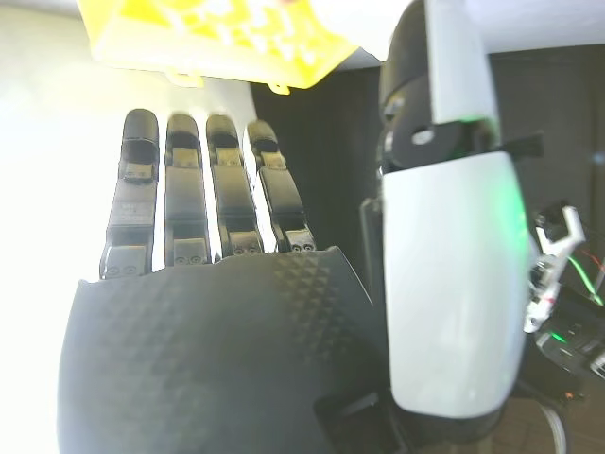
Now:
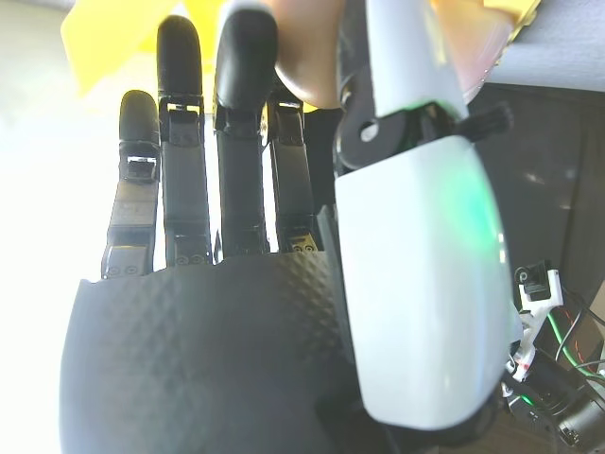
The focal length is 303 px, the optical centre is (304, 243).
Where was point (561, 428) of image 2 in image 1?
[598, 364]
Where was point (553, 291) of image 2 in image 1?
[572, 228]
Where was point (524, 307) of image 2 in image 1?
[545, 252]
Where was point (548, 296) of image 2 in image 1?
[568, 233]
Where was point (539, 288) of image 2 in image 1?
[558, 228]
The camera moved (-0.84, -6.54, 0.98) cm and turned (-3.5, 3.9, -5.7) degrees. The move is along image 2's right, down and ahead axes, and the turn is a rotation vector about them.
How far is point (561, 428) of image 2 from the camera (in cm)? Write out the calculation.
Same point in image 1: (598, 364)
Lens distortion: too large to triangulate
Depth ≈ 29.5 cm
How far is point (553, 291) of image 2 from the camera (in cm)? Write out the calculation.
Same point in image 1: (572, 228)
Lens distortion: too large to triangulate
Depth ≈ 34.6 cm
